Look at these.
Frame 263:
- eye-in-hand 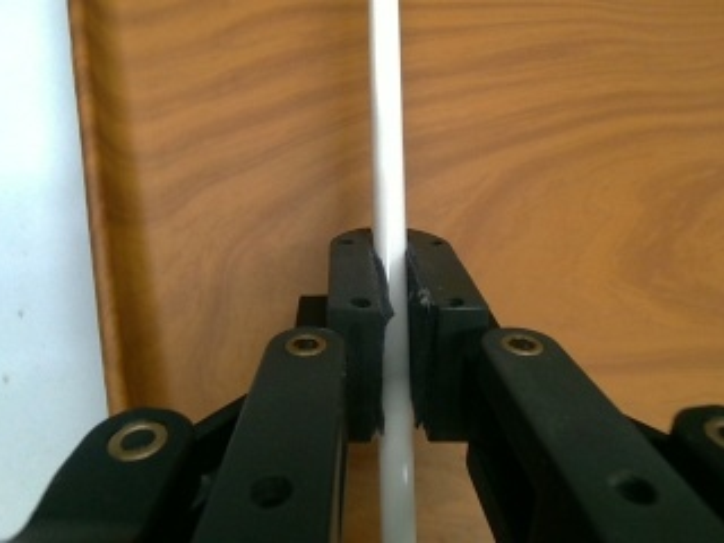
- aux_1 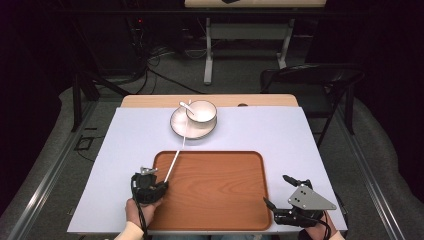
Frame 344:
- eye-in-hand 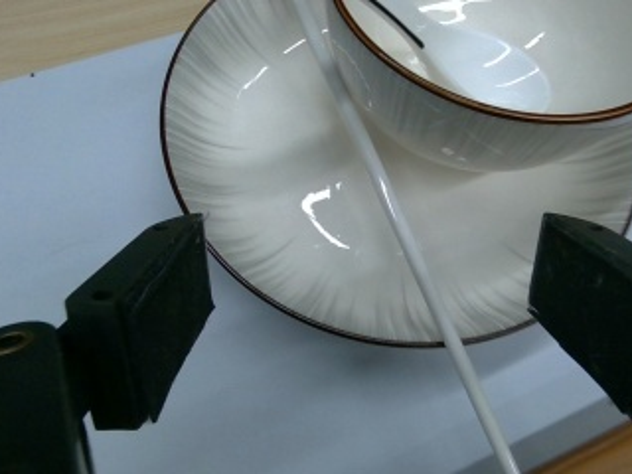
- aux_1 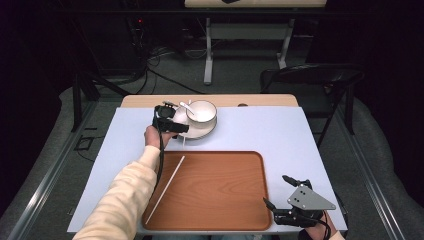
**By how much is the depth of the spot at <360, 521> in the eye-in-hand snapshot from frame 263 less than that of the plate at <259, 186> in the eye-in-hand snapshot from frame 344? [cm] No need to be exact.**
9 centimetres

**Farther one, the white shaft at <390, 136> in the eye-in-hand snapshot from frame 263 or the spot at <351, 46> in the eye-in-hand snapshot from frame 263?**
the spot at <351, 46> in the eye-in-hand snapshot from frame 263

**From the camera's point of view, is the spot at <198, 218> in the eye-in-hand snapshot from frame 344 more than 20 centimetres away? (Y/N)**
N

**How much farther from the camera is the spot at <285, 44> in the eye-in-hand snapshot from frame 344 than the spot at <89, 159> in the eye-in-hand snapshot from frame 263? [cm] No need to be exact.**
10 centimetres

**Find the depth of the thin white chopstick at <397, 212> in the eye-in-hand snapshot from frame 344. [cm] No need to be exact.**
approx. 17 centimetres

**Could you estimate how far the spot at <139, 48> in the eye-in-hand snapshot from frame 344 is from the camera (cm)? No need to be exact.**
approx. 21 centimetres

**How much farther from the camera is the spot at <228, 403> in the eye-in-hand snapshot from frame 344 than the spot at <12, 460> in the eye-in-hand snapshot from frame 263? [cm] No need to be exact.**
6 centimetres

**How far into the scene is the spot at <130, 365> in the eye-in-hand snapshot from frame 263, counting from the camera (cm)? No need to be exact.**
approx. 9 centimetres

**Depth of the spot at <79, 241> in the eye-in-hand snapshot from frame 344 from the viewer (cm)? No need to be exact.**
approx. 18 centimetres

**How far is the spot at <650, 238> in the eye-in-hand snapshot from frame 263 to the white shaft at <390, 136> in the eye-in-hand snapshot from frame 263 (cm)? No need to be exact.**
approx. 8 centimetres

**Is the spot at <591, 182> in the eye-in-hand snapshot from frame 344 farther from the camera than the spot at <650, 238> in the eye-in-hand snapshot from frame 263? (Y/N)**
Y

